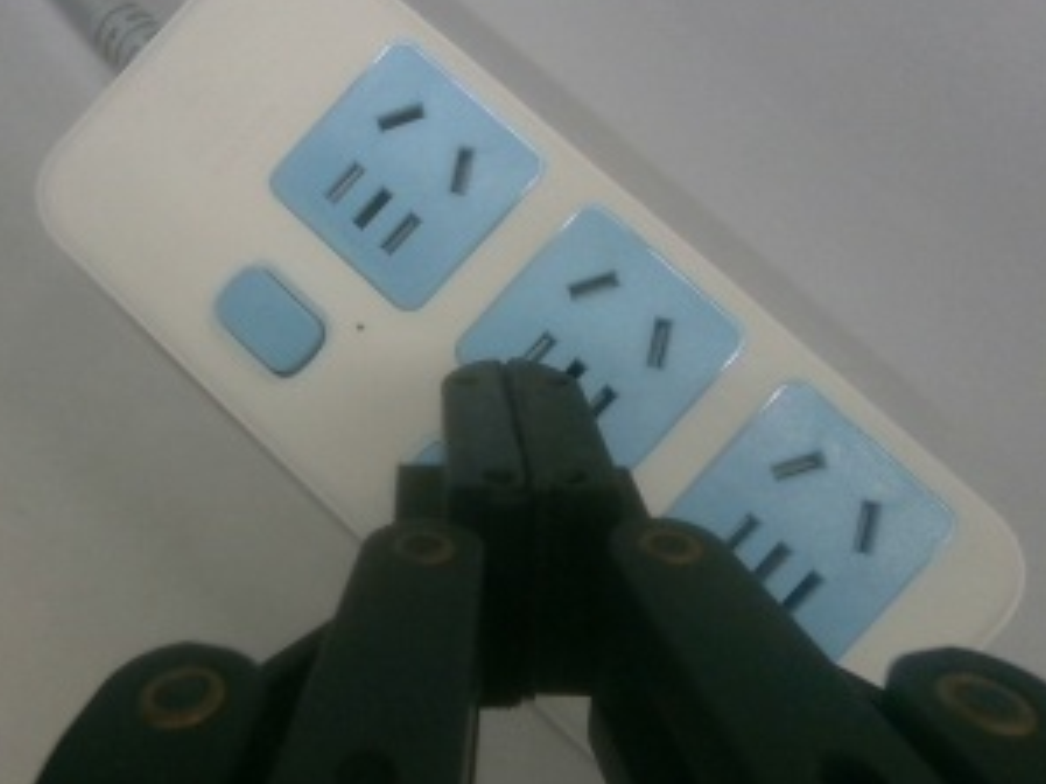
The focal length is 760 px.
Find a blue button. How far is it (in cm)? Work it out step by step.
Position in the image: (264, 313)
Edge pixels: (231, 282), (308, 359)
Apparent span = √((308 − 231)² + (359 − 282)²) = 109 px
True span ≈ 1.8 cm
Depth = focal length × true span ÷ apparent span = 760 × 1.8 ÷ 109 = 12.6 cm
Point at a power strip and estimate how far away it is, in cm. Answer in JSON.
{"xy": [351, 232], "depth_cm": 12.6}
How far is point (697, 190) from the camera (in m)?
0.151
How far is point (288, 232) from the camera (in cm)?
12.7
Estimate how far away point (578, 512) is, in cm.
7.6
